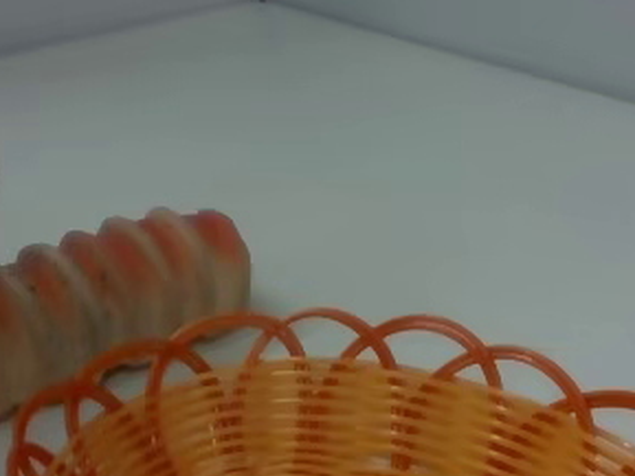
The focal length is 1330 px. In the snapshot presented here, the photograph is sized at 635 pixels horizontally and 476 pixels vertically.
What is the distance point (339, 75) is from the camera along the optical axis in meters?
0.765

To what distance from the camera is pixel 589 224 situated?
1.729 ft

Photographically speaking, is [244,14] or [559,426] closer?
[559,426]

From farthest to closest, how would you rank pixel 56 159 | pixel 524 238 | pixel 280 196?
1. pixel 56 159
2. pixel 280 196
3. pixel 524 238

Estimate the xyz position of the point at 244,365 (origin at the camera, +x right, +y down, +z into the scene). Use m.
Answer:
(-0.020, 0.036, 0.369)

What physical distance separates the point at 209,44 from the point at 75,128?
17.0 cm

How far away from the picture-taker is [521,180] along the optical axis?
22.77 inches

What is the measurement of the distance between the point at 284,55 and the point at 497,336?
412 millimetres

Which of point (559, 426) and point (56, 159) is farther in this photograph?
point (56, 159)

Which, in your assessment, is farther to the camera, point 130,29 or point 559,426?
point 130,29

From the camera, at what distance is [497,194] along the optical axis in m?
0.567

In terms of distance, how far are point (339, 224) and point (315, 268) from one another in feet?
0.151

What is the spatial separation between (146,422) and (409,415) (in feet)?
0.233

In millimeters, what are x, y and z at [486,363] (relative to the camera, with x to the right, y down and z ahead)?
(45, 33, 351)

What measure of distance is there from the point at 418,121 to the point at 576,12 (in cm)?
9.8

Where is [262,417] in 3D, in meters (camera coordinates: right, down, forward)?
(-0.015, 0.050, 0.363)

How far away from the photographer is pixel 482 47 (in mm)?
758

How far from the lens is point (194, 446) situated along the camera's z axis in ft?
1.174

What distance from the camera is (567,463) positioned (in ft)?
1.064

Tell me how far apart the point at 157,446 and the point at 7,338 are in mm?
81

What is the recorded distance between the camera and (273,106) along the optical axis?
2.367 feet

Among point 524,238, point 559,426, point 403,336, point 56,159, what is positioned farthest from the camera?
point 56,159

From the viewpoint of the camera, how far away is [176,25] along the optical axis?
0.925m
